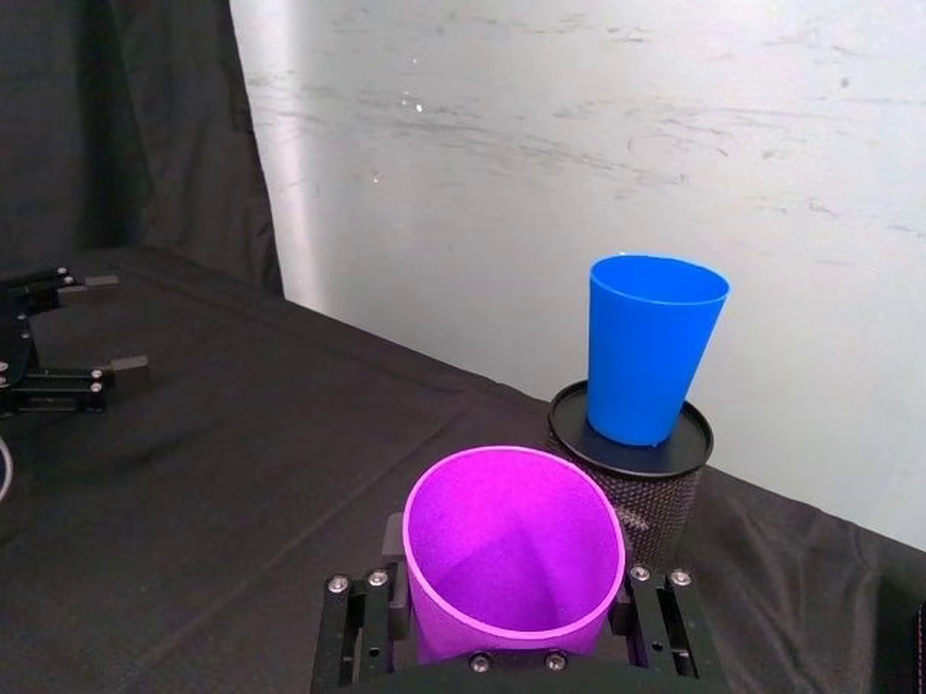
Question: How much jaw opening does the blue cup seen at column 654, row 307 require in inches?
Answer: 2.0 inches, roughly.

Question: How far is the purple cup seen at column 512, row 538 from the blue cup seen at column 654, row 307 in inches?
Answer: Estimated: 4.9 inches.

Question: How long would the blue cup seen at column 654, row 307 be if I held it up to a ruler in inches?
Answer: Roughly 3.7 inches.

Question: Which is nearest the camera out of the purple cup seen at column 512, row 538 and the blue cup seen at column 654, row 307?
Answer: The purple cup, it seems.

